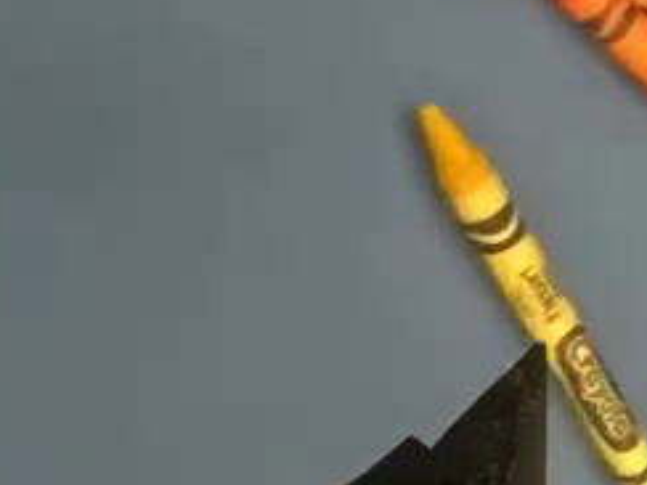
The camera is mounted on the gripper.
Relative to the camera, the spot at pixel [335, 322] sits at a depth of 129 mm.
From where the picture was taken, the single yellow crayon at [534, 300] is about 136 mm away.
From the lens, the spot at pixel [441, 14] is about 125 mm away.
The real-world distance between the single yellow crayon at [534, 300] and the spot at pixel [147, 128] is approximately 64 mm.
From the lens, the spot at pixel [147, 128] is about 114 mm away.
From the camera, the spot at pixel [571, 59] is more distant than the spot at pixel [96, 237] by 20 mm.
